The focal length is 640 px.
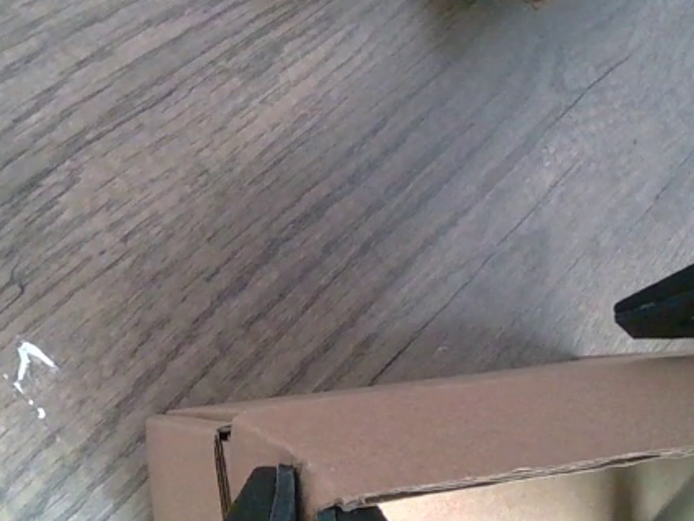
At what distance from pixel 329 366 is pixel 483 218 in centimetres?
9.2

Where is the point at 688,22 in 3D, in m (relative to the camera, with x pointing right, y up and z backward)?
(0.177, 0.124, -0.346)

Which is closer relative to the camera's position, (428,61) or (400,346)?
(400,346)

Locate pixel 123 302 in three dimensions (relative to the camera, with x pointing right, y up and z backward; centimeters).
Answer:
(-7.1, -1.3, -20.0)

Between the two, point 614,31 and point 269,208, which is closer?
point 269,208

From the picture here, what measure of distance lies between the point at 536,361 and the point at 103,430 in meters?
0.171

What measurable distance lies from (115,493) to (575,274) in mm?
205

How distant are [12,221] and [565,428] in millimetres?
165

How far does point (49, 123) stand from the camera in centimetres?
19.9

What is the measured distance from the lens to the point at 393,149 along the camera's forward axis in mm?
254

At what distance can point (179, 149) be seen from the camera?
216 mm

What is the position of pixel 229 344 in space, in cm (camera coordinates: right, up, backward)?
(-3.9, -2.8, -21.3)

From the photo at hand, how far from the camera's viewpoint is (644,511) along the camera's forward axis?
0.151 meters

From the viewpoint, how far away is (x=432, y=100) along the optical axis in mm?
266

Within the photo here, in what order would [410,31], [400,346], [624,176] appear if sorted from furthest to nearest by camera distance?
1. [624,176]
2. [410,31]
3. [400,346]

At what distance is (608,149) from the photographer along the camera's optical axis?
0.305m

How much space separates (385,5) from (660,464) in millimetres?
195

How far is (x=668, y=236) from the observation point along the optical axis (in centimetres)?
31.4

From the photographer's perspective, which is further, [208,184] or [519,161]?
[519,161]

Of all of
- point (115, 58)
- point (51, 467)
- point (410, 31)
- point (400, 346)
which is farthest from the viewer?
point (410, 31)

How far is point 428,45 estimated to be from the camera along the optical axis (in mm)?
269

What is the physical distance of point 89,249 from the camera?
0.198m

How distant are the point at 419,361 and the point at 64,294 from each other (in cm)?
12.9
